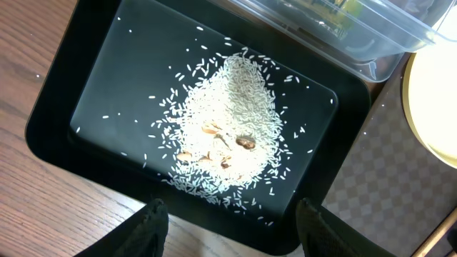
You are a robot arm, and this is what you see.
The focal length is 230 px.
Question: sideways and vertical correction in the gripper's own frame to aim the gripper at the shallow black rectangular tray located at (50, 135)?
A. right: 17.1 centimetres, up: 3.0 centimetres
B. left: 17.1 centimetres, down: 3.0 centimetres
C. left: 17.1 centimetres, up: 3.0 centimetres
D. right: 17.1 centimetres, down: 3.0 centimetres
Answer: B

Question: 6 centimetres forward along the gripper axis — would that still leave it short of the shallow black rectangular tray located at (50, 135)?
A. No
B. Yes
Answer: B

